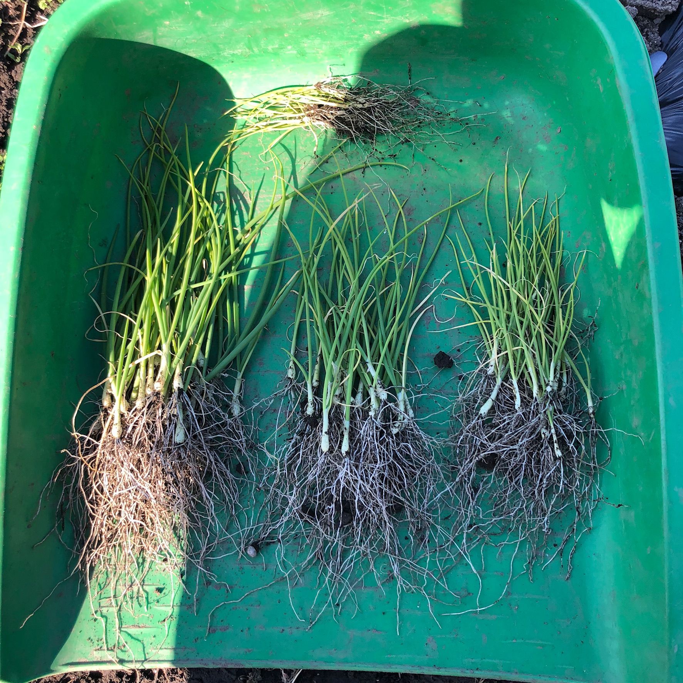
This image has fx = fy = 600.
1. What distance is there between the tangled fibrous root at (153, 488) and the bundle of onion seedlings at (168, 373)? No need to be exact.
roughly 9 centimetres
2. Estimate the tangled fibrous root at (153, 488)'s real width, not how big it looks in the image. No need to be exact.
roughly 14 centimetres
